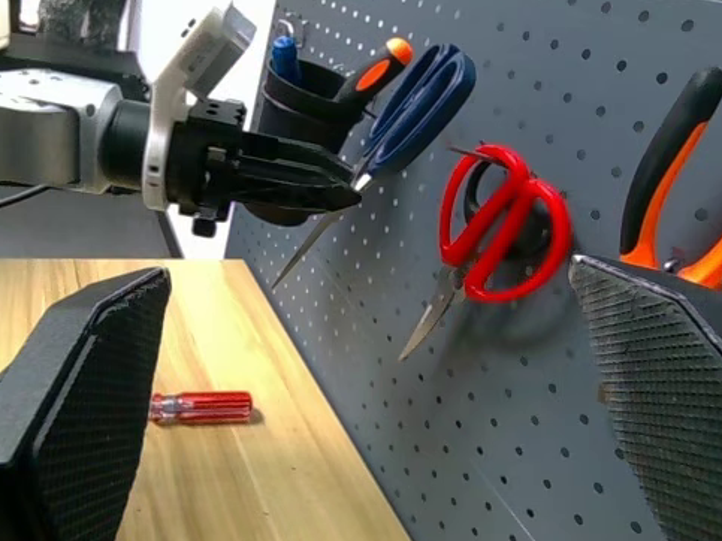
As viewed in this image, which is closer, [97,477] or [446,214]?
[97,477]

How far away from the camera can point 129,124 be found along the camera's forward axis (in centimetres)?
30.4

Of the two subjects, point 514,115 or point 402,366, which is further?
point 402,366

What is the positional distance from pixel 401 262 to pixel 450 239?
7.2cm

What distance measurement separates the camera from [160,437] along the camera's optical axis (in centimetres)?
46.9

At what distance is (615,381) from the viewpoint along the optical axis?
0.096 meters

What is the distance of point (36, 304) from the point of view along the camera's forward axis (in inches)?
22.74

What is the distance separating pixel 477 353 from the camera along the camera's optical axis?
1.271ft

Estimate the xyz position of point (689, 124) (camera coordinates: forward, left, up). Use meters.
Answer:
(0.225, -0.123, 0.055)

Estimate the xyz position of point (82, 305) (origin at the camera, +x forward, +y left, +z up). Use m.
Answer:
(0.076, 0.037, -0.005)

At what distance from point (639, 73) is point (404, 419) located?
0.951 feet

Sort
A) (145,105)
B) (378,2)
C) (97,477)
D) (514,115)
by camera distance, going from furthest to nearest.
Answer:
(378,2) > (514,115) > (145,105) > (97,477)

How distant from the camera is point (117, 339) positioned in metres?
0.077

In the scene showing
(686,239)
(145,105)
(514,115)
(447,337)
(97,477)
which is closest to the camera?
(97,477)

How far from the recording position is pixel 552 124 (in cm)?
33.1

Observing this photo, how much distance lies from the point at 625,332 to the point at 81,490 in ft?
0.256

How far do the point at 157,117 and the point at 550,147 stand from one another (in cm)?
21.4

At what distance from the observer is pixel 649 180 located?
0.783ft

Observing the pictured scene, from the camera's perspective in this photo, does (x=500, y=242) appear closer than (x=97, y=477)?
No

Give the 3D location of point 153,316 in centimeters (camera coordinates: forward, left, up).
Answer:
(9.2, 3.3, -0.7)

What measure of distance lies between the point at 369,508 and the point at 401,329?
5.51 inches

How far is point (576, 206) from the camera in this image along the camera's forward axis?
320 millimetres

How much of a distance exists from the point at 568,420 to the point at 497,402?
2.09 inches
